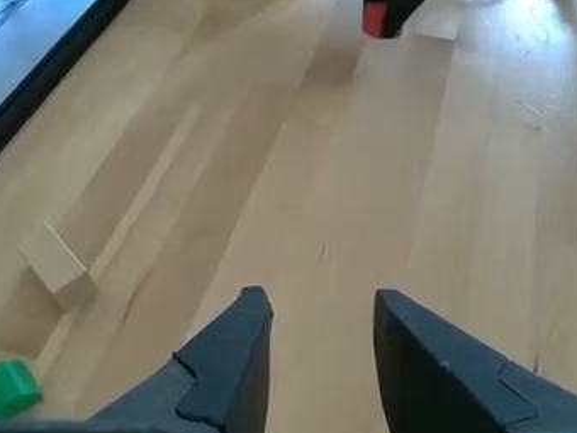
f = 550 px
**depth of the spot at pixel column 526, row 14**
65.7 cm

**Of the spot at pixel column 207, row 78 and the spot at pixel column 391, row 367, is the latter farther from the camera? Yes or no?**
no

**I want to know how far the spot at pixel column 399, row 106 is from the camera.**
55.2 cm

